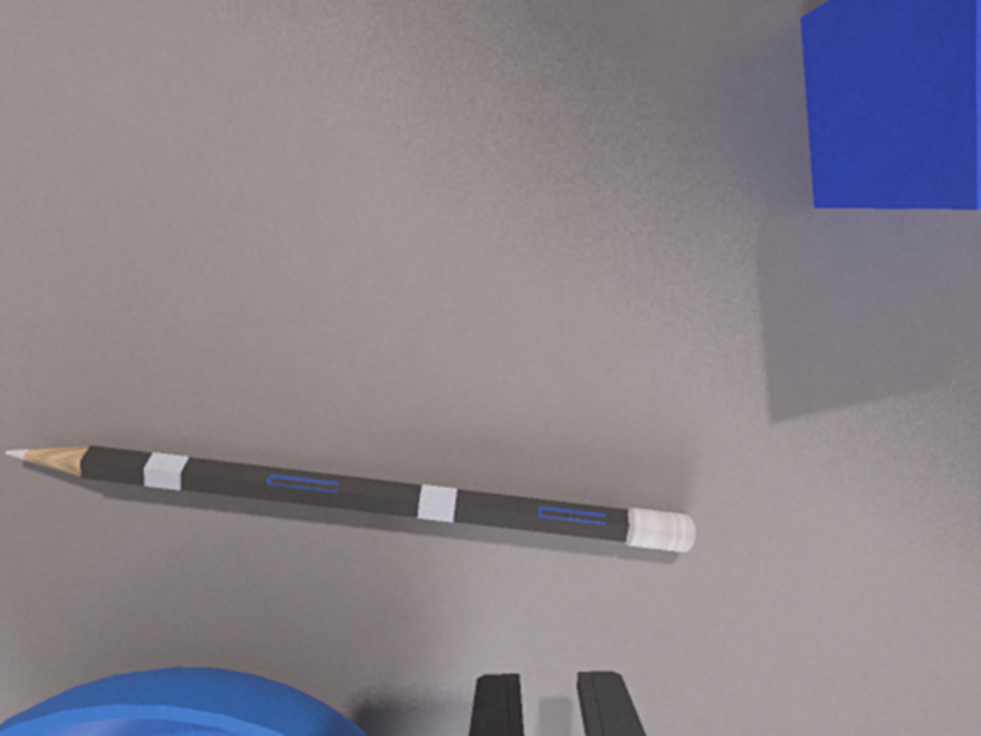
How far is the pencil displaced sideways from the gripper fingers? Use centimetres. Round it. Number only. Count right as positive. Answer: -3
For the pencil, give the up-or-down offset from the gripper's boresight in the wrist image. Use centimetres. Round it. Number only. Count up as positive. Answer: 2
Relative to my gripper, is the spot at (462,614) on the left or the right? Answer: left
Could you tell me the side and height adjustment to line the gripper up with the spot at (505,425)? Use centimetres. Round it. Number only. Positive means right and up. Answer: -1, 3
